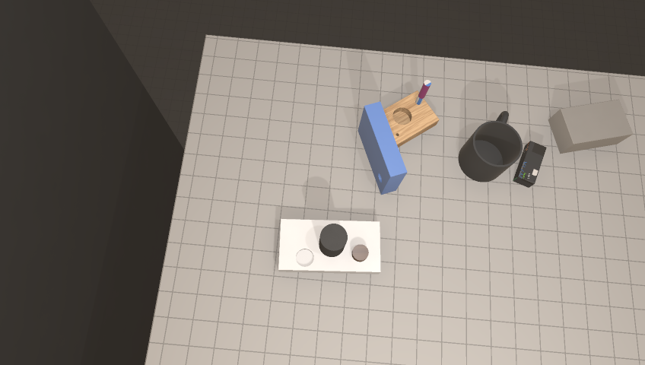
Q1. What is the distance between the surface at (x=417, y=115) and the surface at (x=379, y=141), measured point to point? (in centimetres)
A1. About 13.1 cm.

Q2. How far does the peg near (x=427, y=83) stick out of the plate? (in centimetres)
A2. About 6.4 cm.

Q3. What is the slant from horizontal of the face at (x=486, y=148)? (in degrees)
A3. About 0°.

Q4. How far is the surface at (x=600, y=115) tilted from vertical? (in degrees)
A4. About 90°.

